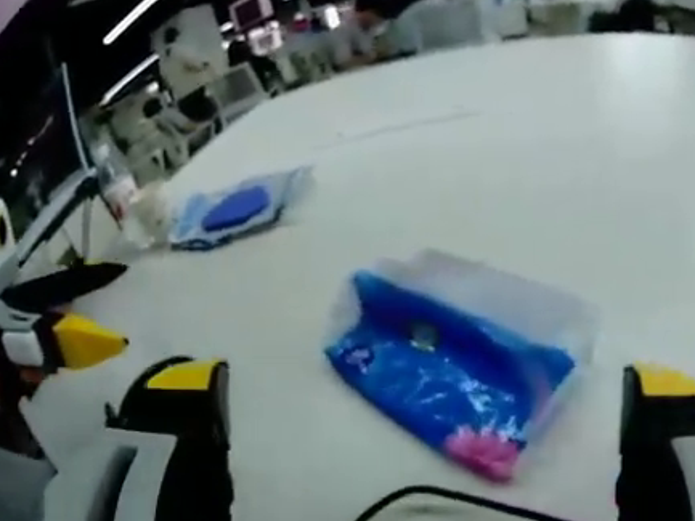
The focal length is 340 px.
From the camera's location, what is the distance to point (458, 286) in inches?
6.52

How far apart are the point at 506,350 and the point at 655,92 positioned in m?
0.51

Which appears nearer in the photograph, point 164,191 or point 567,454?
point 567,454

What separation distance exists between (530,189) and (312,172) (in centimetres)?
29.1

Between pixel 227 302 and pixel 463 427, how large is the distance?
0.24 metres

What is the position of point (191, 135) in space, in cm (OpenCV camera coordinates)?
(-140.2, -101.2, 260.7)

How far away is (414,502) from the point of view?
0.443 ft

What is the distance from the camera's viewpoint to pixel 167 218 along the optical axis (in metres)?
0.45

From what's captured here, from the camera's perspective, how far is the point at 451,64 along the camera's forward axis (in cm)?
69.3

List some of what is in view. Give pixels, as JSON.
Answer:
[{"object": "black cable strand", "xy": [426, 489]}]

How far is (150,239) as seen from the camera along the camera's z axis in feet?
1.61

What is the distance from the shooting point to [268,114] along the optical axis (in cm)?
89.0

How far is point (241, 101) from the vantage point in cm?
245.2

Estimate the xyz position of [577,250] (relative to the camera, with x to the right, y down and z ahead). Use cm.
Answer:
(15.9, -0.3, 20.0)

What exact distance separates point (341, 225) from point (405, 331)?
164mm

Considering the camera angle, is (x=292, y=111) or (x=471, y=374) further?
(x=292, y=111)

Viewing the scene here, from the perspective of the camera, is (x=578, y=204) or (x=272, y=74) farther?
(x=272, y=74)

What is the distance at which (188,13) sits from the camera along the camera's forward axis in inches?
152.17
